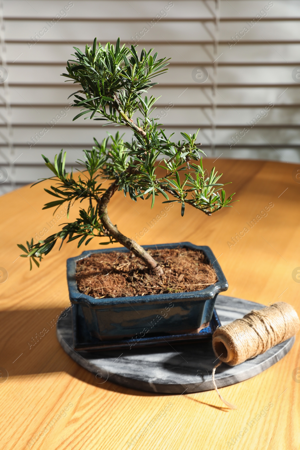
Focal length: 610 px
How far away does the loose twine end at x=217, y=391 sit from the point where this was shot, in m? 0.715 m.
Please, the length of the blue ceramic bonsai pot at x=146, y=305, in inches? 7.5 in.
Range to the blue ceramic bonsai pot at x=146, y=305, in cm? 74.1 cm.
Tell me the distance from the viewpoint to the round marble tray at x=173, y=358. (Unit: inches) 30.1 in.
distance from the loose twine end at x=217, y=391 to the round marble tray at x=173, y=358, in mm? 75 mm.
